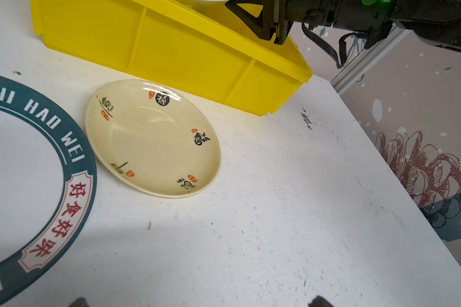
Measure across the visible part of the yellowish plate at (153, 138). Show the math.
True size ≈ 15.0 cm
Edges: (90, 100), (216, 177)
Size in pixels = √((216 − 90)² + (177 − 100)²) = 148 px
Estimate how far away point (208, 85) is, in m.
0.329
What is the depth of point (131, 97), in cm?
26.7
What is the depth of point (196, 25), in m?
0.250
